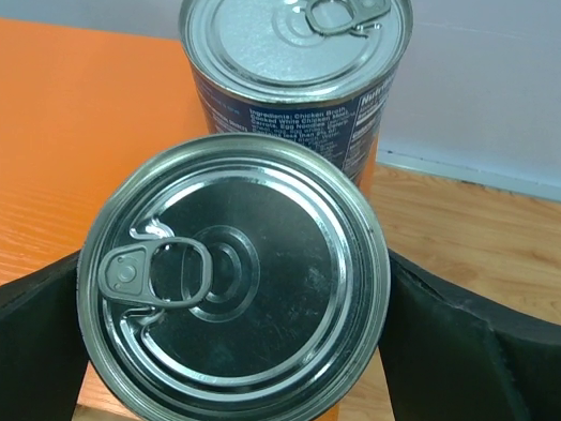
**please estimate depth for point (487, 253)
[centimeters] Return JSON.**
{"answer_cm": 59.0}

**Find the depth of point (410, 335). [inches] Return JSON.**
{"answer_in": 4.3}

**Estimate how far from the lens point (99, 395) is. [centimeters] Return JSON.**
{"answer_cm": 20.2}

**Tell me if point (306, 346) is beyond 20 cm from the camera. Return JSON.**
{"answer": false}

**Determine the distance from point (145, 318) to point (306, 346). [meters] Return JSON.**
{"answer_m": 0.043}

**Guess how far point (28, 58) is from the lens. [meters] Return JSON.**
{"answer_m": 0.292}

